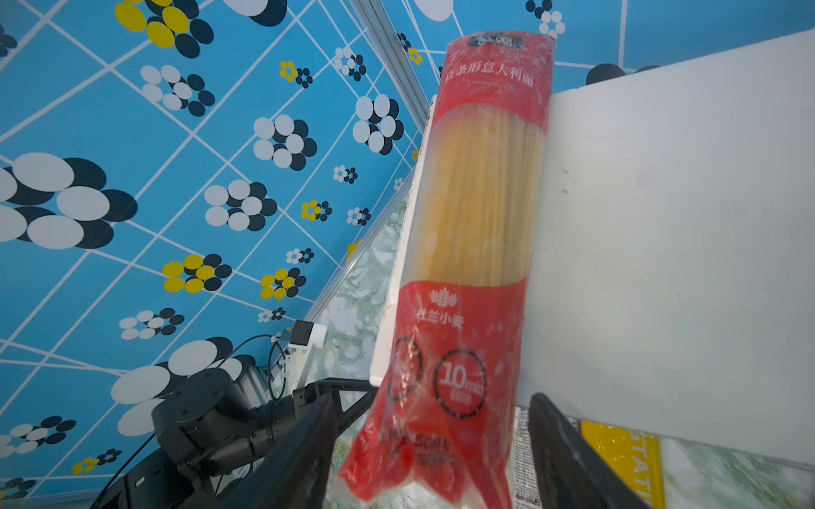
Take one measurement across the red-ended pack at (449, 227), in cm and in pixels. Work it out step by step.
Real size ≈ 25.2 cm
Edge pixels: (425, 486), (468, 36)
Size in pixels = √((468 − 425)² + (486 − 36)²) = 452 px
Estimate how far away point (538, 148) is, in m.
0.17
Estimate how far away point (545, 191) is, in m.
0.17
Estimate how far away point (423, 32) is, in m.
0.54
